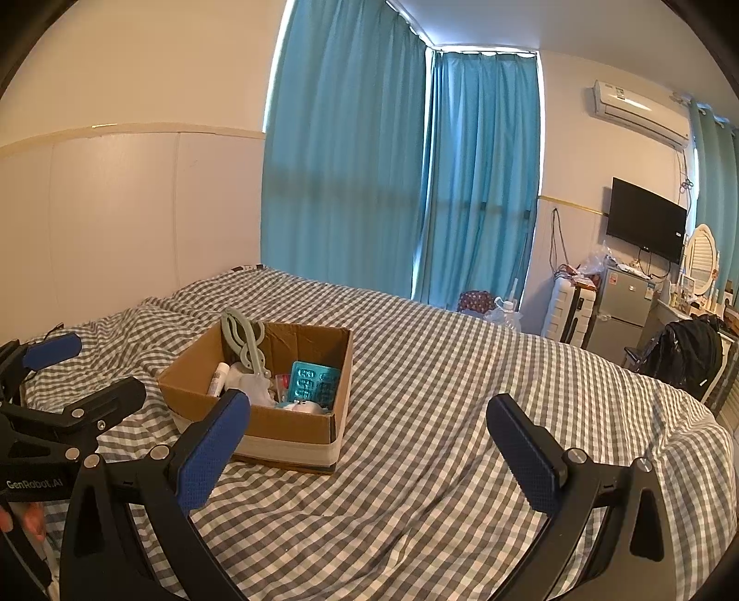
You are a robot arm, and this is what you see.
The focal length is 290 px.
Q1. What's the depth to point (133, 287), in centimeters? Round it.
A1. 54 cm

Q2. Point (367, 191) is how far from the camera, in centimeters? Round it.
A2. 146 cm

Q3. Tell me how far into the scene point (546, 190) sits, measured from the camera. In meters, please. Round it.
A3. 1.60 m

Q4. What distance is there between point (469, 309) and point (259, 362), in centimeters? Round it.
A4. 191 cm

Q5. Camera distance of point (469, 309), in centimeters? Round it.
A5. 206 cm

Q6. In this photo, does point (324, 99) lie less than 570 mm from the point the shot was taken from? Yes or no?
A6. no

